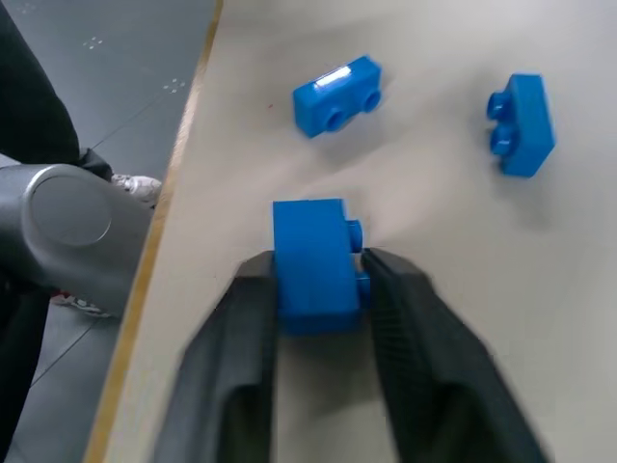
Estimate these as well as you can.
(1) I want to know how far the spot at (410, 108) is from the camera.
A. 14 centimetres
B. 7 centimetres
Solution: A.
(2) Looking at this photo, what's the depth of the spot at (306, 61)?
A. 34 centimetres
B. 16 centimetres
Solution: B.
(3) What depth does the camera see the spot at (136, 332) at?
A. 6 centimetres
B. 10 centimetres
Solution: B.
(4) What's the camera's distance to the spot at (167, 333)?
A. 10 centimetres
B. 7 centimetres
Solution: A.
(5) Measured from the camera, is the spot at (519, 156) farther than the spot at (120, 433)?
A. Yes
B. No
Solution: A.
